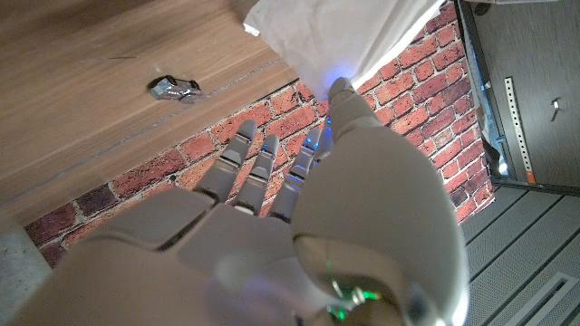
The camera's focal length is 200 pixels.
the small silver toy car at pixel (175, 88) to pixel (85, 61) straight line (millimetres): 88
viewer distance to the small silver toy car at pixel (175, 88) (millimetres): 233
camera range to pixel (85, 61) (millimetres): 148
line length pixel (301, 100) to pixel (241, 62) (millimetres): 388
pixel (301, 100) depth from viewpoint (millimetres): 672
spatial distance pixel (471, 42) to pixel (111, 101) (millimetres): 2286
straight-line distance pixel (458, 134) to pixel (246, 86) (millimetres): 935
